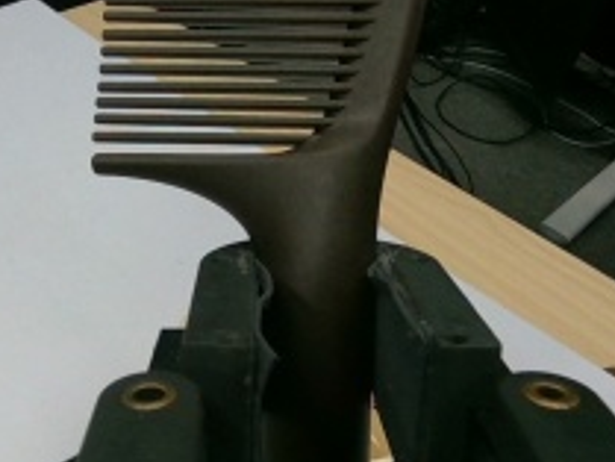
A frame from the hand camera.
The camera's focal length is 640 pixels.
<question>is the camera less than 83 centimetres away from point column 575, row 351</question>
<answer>yes</answer>
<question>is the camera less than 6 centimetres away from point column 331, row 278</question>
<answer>no</answer>
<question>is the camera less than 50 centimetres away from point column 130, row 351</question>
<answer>yes</answer>
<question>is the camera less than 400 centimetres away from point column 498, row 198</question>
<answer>yes</answer>
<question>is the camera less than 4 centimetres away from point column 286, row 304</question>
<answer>no</answer>
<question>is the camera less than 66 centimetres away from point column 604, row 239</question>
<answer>no</answer>
